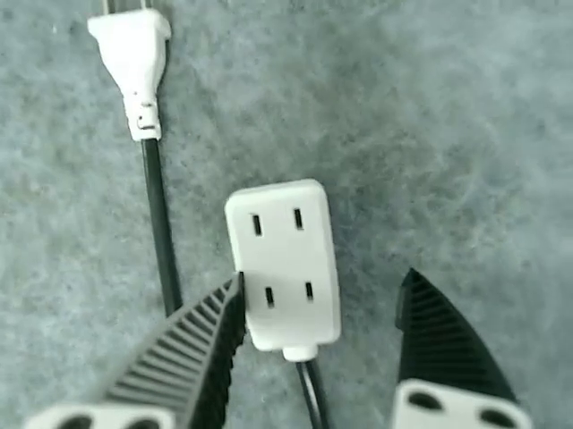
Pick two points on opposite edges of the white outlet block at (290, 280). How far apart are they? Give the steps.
Actual size ≈ 5.8 cm
Endpoints: (272, 184), (305, 360)
Size in pixels = √((305 - 272)² + (360 - 184)²) = 179 px
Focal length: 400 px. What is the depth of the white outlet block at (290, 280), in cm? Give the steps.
Depth = focal length · actual size / size in pixels = 400 · 5.8 / 179 = 13.0 cm
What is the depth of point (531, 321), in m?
0.137
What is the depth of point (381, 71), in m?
0.137
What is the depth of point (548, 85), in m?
0.133
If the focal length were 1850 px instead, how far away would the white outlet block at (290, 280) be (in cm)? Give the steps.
Depth = focal length · actual size / size in pixels = 1850 · 5.8 / 179 = 59.9 cm
